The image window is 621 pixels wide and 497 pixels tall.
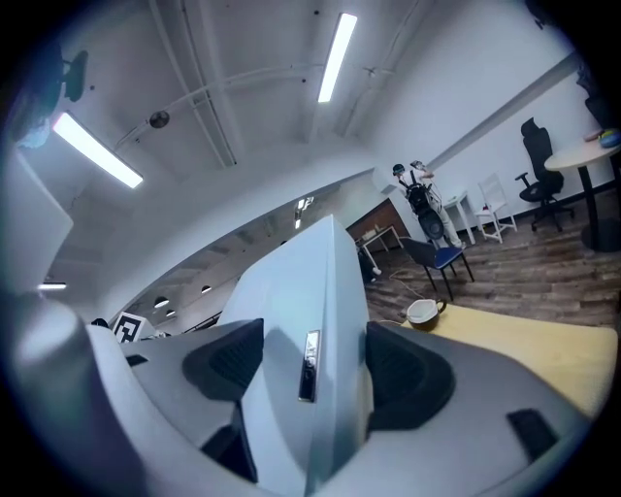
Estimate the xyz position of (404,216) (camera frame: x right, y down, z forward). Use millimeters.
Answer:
(2326, -824, 3289)

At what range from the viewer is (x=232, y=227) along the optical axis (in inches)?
94.15

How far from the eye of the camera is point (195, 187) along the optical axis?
234.2cm

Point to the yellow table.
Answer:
[543,345]

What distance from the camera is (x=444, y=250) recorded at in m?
1.384

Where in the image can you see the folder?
[311, 339]

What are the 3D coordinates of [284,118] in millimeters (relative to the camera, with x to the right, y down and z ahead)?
(-531, -2530, 2238)

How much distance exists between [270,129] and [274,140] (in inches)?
12.26

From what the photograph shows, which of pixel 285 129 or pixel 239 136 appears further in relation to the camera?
pixel 285 129

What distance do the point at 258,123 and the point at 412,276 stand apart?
3.874 metres

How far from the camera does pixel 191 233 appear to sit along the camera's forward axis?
2.246 m

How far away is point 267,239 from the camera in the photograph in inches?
276.56

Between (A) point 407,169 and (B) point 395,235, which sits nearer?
(A) point 407,169

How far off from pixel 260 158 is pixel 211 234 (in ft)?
5.965

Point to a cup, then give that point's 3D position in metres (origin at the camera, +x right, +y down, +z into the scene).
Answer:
(424, 312), at (0.357, 0.199, 0.375)

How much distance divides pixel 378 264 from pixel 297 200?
2.909 m

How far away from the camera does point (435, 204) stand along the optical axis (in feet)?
6.057

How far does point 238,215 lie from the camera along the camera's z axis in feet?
8.003

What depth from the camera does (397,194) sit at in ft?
10.294

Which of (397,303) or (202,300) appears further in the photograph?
(202,300)
